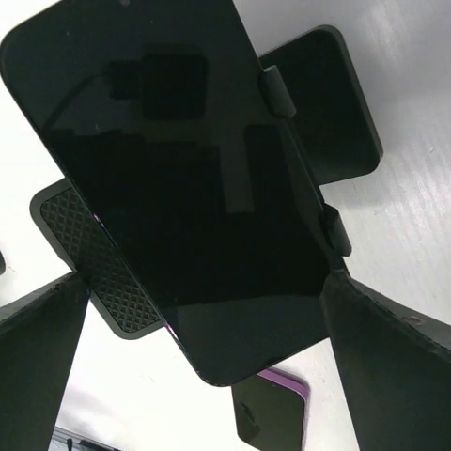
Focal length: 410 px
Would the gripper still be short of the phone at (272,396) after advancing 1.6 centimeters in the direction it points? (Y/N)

Y

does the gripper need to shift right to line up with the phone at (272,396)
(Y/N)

Y

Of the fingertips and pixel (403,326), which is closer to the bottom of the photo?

pixel (403,326)

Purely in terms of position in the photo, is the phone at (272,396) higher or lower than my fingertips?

lower

